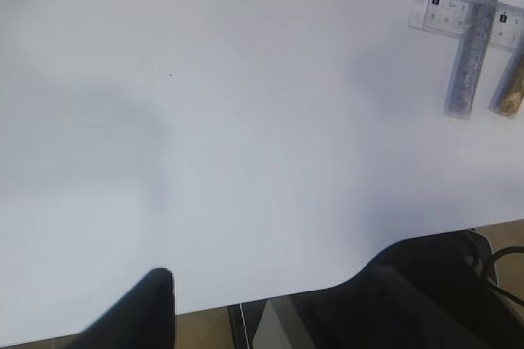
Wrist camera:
### which direction should the robot hand go, and how much, to face the ruler @ (498, 24) straight on
Go 16.0cm to the right and 4.7cm up.

### Along the gripper's axis, how far is the ruler @ (498, 24) ahead of the jaws?
25.5cm.

